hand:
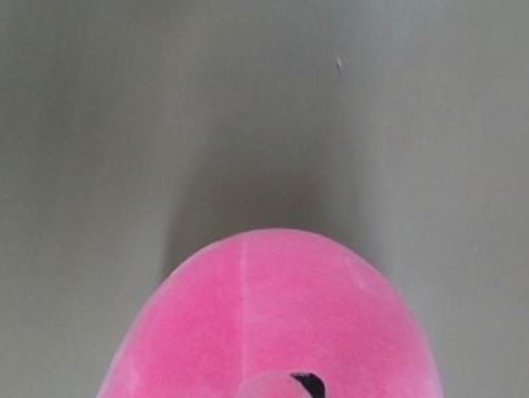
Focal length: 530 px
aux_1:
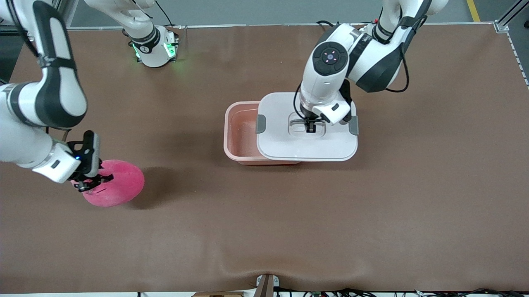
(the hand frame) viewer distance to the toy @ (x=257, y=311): 209 millimeters
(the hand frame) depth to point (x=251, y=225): 409 millimeters
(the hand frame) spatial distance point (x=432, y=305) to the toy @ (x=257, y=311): 228 millimeters
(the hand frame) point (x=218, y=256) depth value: 231 millimeters
